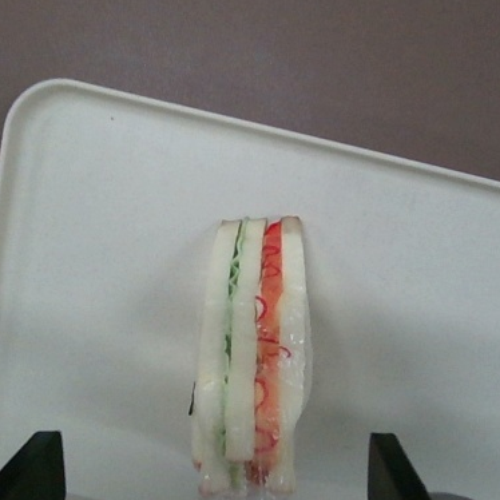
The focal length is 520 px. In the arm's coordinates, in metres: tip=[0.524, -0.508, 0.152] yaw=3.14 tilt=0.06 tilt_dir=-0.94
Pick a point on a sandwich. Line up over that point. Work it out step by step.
Sandwich: pixel (252, 376)
Spot straight below the gripper: (236, 374)
Gap right in the picture ~ 0.007 m
Gap up in the picture ~ -0.001 m
Picture right, in the arm's axes = (cos(yaw), sin(yaw)) = (cos(3.14), sin(3.14)) = (-1.000, 0.002)
Picture up, in the arm's axes = (-sin(yaw), cos(yaw)) = (-0.002, -1.000)
Move = gap right * picture right + gap up * picture up = 0.007 * (-1.000, 0.002) + (-0.001) * (-0.002, -1.000) = (-0.007, 0.001) m
Target = tip + move = (0.524, -0.508) + (-0.007, 0.001) = (0.517, -0.507) m
Distance to move = sqrt((-0.007)**2 + 0.001**2) = 0.007 m
Already lined up (within 0.02 m)? 0.007 < 0.02, so yes
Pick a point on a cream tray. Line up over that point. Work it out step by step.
Cream tray: pixel (469, 294)
Spot straight below the gripper: (236, 374)
Gap right in the picture ~ 0.129 m
Gap up in the picture ~ 0.023 m
Picture right, in the arm's axes = (cos(yaw), sin(yaw)) = (cos(3.14), sin(3.14)) = (-1.000, 0.002)
Picture up, in the arm's axes = (-sin(yaw), cos(yaw)) = (-0.002, -1.000)
Move = gap right * picture right + gap up * picture up = 0.129 * (-1.000, 0.002) + 0.023 * (-0.002, -1.000) = (-0.129, -0.023) m
Target = tip + move = (0.524, -0.508) + (-0.129, -0.023) = (0.395, -0.531) m
Distance to move = sqrt((-0.129)**2 + (-0.023)**2) = 0.131 m
Already lined up (within 0.02 m)? 0.131 >= 0.02, so no
